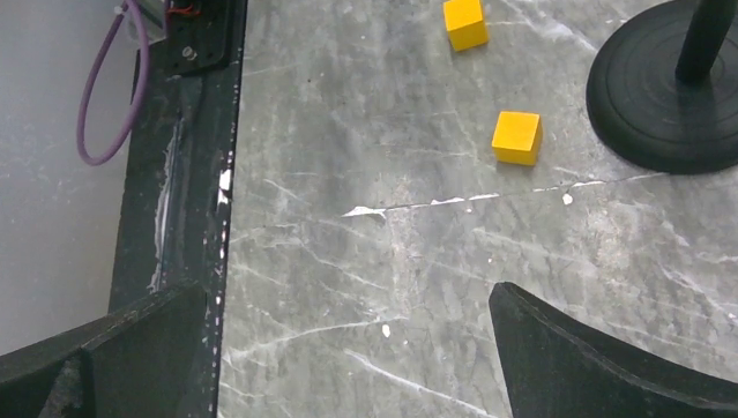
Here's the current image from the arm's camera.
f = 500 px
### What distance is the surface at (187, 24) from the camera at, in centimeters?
48.5

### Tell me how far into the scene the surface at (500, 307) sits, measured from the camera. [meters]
0.142

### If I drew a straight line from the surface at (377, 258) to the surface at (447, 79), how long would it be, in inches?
5.5

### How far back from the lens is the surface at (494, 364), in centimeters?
30.0

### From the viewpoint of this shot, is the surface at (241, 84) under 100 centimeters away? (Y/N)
Y

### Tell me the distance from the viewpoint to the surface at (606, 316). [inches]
11.2

